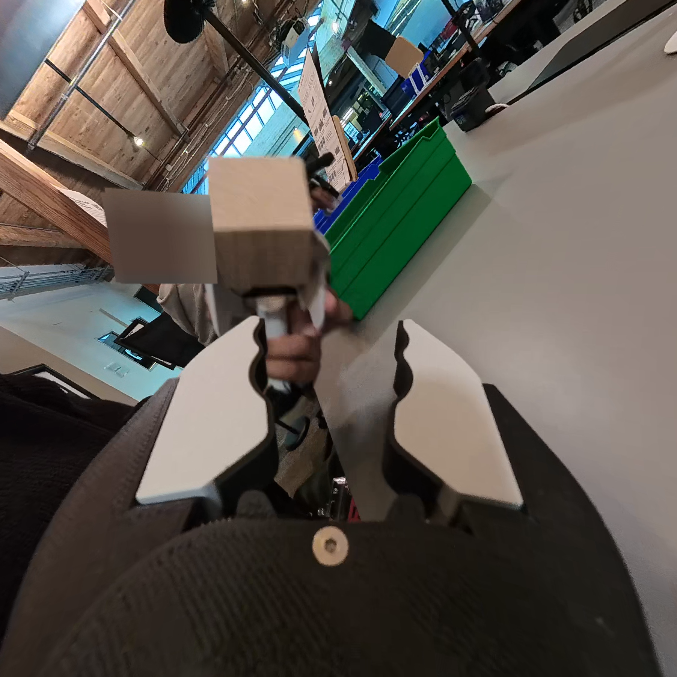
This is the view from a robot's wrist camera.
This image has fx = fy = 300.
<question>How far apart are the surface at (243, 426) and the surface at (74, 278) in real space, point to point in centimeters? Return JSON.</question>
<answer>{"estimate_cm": 625.6}</answer>
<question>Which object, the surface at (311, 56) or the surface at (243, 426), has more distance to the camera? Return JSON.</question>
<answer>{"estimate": "surface at (311, 56)"}</answer>
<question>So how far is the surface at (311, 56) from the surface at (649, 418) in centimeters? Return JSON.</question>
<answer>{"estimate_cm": 134.8}</answer>
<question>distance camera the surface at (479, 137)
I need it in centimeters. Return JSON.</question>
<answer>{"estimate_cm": 56.8}</answer>
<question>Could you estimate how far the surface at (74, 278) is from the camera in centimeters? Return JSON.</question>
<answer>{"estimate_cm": 466.2}</answer>
